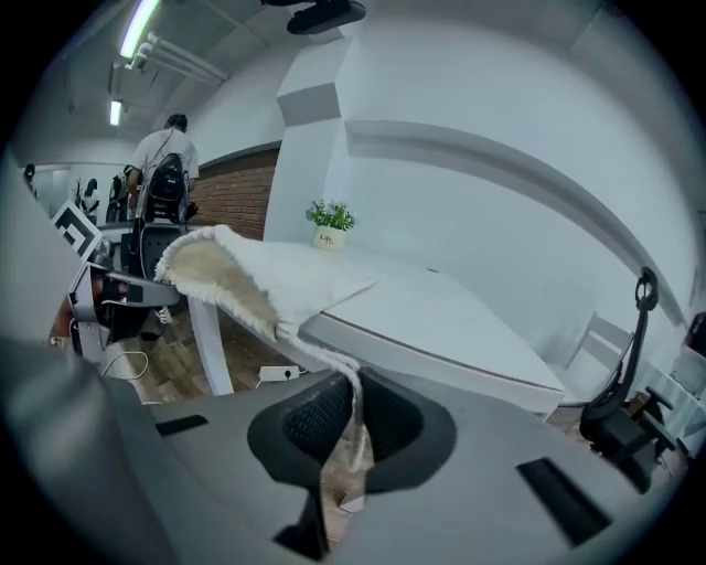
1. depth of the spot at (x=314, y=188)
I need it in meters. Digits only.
0.831
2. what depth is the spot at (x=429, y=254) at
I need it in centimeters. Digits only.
89.6
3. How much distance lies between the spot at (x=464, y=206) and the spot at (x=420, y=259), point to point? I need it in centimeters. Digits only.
39.6
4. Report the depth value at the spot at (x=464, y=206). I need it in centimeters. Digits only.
78.6
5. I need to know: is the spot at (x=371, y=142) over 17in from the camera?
yes
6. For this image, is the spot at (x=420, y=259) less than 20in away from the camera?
no
